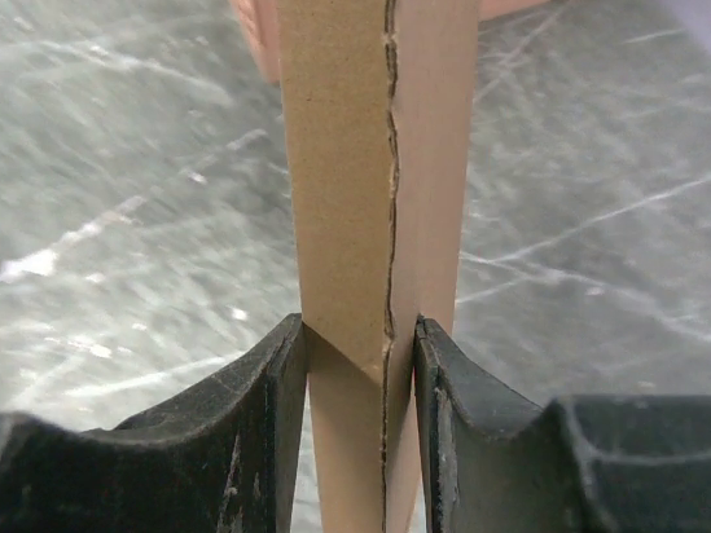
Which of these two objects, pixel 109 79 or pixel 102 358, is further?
pixel 109 79

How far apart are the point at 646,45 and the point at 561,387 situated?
13.08 inches

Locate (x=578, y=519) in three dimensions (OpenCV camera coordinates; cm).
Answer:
(1.6, 1.8, 3.5)

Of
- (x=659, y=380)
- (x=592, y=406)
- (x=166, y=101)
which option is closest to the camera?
(x=592, y=406)

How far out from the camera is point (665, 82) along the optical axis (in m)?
0.444

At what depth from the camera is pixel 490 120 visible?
42.3 centimetres

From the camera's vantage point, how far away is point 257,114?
0.413 metres

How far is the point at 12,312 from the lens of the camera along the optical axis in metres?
0.358

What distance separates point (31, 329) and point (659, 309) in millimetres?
456

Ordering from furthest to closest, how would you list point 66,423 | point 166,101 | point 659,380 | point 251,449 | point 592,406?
point 166,101 > point 659,380 > point 66,423 > point 251,449 > point 592,406

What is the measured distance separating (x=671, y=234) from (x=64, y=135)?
487 mm

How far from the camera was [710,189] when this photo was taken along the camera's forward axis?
0.414 metres

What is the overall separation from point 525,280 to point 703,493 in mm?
369

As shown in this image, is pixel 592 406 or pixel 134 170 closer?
pixel 592 406

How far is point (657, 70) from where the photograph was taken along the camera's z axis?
447 millimetres

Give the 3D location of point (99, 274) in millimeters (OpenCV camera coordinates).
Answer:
(-181, 6, 369)

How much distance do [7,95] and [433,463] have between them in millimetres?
453

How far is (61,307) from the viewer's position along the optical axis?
0.361 m

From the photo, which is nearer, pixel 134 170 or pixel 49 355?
pixel 49 355

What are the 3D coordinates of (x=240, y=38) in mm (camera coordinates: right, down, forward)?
(-97, -194, 435)

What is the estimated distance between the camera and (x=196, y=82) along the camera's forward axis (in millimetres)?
420

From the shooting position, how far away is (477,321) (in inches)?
14.60
